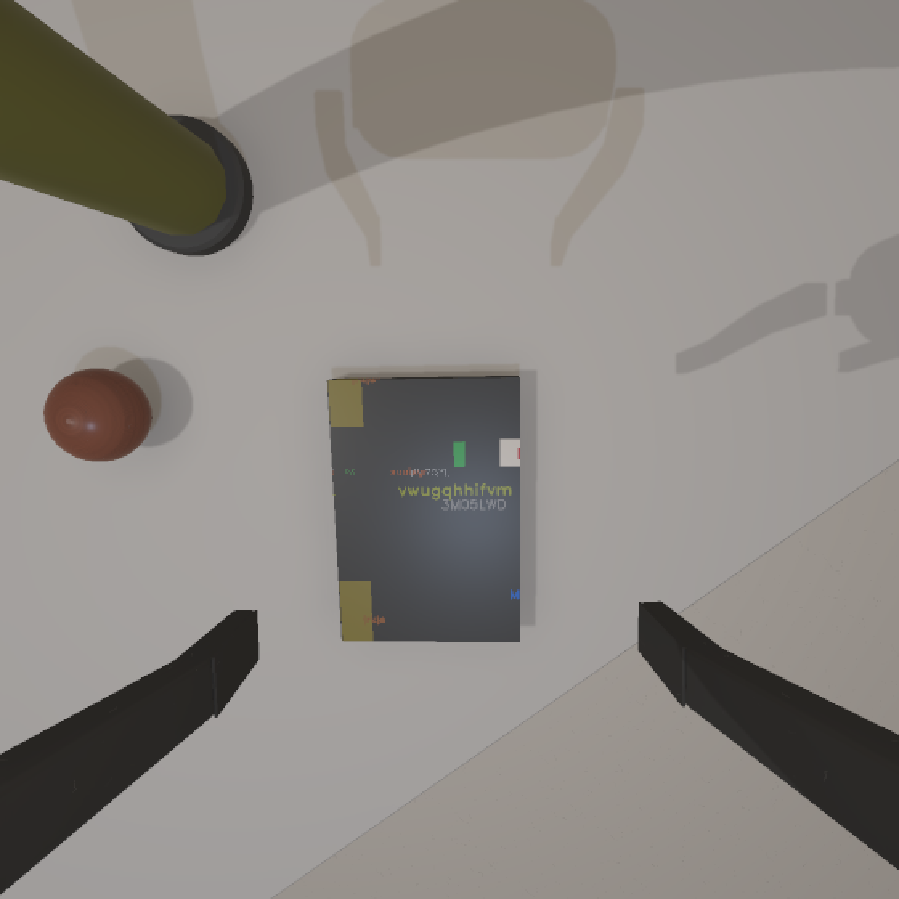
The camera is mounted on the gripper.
How far in front of the end effector tip, along its axis, is the book, in inches?
11.4 inches
How far in front of the end effector tip, along its axis, is the ball, in inches?
10.0 inches
How far in front of the end effector tip, along its axis, is the spot at (353, 681), in inches?
13.1 inches
How far in front of the end effector tip, along its axis, is the spot at (851, 339), in inches?
11.2 inches
How far in front of the end effector tip, along its axis, is the spot at (378, 705), in inches?
13.1 inches
